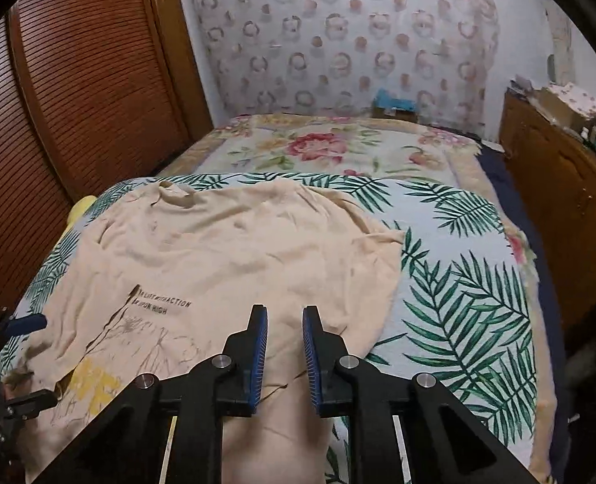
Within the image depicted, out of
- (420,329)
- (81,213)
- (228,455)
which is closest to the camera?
(228,455)

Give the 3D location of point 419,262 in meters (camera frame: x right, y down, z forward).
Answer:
(0.107, 0.017, 0.208)

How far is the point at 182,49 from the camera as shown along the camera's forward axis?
1338 millimetres

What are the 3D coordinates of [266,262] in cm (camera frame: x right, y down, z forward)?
(-2.8, 1.8, 22.6)

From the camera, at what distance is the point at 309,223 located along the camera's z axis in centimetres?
25.4

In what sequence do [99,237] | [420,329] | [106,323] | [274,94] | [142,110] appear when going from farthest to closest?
[274,94] → [142,110] → [99,237] → [106,323] → [420,329]

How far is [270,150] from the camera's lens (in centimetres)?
101.4

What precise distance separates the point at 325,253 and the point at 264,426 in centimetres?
14.9

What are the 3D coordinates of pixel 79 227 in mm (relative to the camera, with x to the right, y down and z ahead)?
(-400, -32, 344)

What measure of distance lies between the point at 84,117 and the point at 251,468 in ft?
3.565

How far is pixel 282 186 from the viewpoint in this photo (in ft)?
0.948

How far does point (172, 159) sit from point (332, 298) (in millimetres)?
1224

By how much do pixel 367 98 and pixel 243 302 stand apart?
1868 mm

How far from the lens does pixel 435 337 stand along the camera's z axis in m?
0.160

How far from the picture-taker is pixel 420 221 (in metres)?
0.244

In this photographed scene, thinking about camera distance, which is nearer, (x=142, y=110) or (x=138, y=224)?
(x=138, y=224)

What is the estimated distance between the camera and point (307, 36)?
138.7 centimetres

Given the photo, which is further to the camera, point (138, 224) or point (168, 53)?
point (168, 53)

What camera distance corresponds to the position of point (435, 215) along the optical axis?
249 millimetres

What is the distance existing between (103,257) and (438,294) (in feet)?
1.217

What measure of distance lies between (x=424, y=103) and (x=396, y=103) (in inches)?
9.19

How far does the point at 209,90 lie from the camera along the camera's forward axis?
1828mm

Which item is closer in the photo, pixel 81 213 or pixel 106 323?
pixel 106 323
